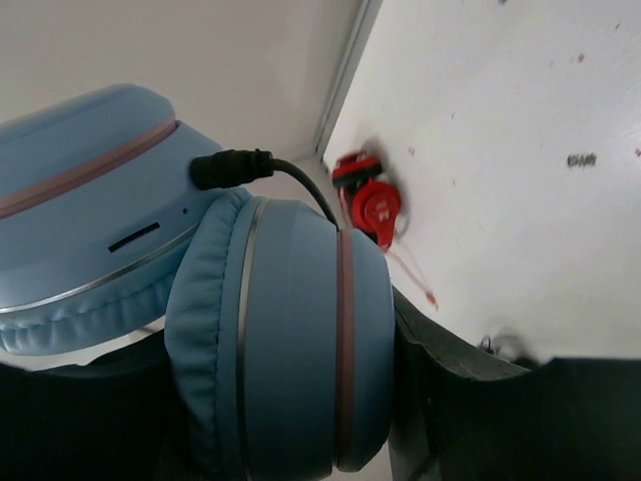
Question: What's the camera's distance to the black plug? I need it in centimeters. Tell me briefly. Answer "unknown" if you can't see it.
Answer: 11.3 cm.

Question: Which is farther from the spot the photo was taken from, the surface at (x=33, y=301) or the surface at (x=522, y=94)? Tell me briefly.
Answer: My answer is the surface at (x=522, y=94).

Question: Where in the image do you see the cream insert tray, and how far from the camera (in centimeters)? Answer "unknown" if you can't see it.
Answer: unknown

